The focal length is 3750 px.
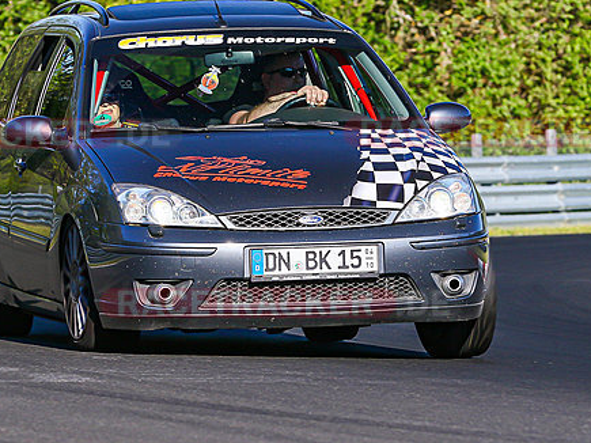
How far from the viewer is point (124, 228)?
56.6 ft

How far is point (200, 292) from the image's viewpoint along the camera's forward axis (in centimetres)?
1707

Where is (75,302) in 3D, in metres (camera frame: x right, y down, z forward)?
(-1.08, 0.40, 18.35)

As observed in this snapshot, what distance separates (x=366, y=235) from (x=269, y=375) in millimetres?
1035

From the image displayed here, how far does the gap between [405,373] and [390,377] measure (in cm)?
37

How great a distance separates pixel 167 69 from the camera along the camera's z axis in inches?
2227

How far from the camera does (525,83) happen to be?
73.4 metres

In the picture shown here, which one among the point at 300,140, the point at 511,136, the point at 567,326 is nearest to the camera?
the point at 300,140

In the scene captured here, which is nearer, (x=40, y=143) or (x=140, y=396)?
(x=140, y=396)

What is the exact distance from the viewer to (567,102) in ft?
242

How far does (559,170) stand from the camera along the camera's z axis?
52.8 metres

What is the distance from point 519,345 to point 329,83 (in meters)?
1.76

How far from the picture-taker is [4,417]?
1400 centimetres

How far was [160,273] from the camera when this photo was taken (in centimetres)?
1706

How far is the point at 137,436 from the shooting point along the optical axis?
13.1m

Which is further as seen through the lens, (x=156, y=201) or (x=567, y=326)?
(x=567, y=326)

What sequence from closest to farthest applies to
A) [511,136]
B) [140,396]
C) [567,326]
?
1. [140,396]
2. [567,326]
3. [511,136]

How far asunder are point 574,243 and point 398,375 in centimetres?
2639

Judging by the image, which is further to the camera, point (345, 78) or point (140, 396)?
point (345, 78)

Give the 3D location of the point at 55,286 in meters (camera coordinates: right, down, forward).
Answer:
(-1.22, 0.33, 18.98)

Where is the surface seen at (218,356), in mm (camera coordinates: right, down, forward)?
(-374, 653, 18135)

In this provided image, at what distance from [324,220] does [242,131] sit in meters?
1.63

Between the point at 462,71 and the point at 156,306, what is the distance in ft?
159
